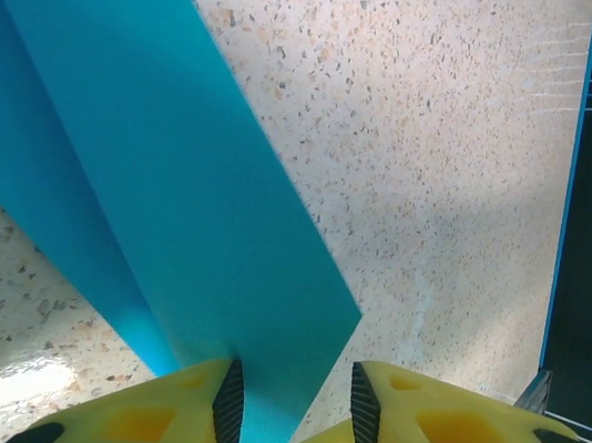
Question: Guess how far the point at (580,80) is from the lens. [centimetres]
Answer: 49.0

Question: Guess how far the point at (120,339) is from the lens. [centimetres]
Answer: 11.5

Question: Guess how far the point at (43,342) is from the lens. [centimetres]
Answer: 10.1

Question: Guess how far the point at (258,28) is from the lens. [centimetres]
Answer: 13.5

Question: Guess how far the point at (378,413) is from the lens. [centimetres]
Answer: 6.7

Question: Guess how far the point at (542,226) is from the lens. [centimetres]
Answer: 45.8

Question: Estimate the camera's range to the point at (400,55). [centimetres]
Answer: 19.9

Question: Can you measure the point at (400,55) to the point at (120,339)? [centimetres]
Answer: 16.7

